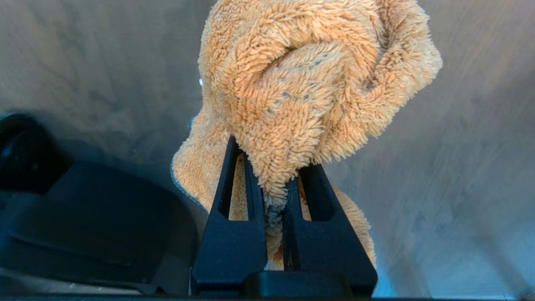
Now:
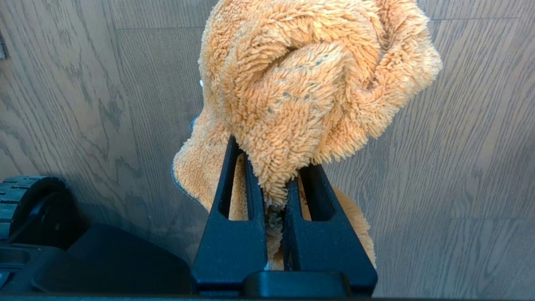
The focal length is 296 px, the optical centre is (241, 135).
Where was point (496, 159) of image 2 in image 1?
[500, 87]
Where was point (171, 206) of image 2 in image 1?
[156, 140]
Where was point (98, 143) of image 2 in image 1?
[65, 75]
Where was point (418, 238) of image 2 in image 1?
[405, 166]
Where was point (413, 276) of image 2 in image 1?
[396, 199]
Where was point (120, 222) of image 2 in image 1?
[103, 157]
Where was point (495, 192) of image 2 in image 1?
[490, 121]
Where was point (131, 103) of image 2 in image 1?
[96, 27]
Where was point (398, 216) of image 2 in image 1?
[389, 145]
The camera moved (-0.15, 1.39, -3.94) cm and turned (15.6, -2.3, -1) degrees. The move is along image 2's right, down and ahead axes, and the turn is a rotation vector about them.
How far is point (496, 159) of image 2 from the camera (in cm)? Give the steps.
In image 1: (500, 87)
Lens distortion: too large to triangulate
Depth ≈ 44.0 cm
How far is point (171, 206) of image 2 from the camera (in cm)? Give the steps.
In image 1: (156, 140)
Lens distortion: small
Corrected for the turn = (156, 140) rotated by (-15.6, 2.3, 1) degrees = (165, 221)
Parallax in y = 221 − 206 = 15 px
Pixels from centre = 221 − 135 = 86 px
Depth = (focal length × move down − pixels from centre × move ahead) ÷ parallax = (296 × 1.39 − 86 × (-3.94)) ÷ 15 = (411.44 − (-338.84)) ÷ 15 = 750.28 ÷ 15 = 50.0 cm
